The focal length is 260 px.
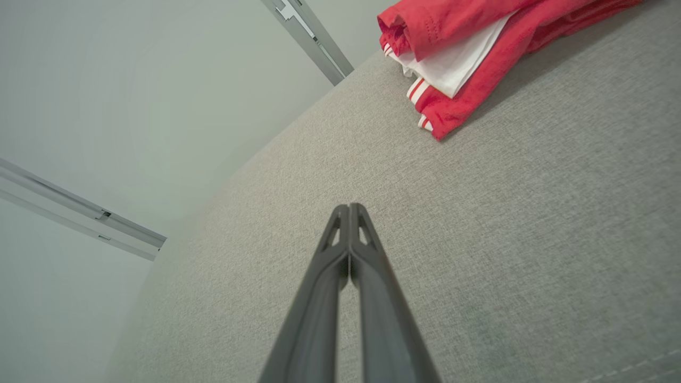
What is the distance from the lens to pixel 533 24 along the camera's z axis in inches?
6.47

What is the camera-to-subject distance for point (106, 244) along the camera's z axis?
3.008 ft

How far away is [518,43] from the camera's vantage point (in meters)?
0.17

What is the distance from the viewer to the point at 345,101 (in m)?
0.37

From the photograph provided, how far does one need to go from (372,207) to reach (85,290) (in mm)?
1033

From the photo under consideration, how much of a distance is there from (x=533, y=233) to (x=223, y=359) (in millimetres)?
286

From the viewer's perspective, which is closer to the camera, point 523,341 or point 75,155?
point 523,341

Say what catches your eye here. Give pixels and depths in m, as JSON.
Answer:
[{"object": "garment", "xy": [468, 48], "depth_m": 0.192}]

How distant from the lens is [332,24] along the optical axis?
25.88 inches

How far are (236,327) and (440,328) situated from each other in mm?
203

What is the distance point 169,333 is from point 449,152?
41.0cm

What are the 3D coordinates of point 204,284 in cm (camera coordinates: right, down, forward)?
(-17.8, 12.6, 34.5)

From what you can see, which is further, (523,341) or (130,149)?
(130,149)

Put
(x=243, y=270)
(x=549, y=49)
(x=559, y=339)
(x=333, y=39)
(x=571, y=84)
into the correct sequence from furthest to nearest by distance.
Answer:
(x=333, y=39) > (x=243, y=270) > (x=549, y=49) > (x=571, y=84) > (x=559, y=339)

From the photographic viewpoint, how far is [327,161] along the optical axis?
1.002 ft

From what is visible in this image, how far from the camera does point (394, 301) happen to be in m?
0.06

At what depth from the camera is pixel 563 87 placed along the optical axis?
0.566 feet

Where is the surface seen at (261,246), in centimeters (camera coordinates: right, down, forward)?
(-8.9, 6.6, 30.1)
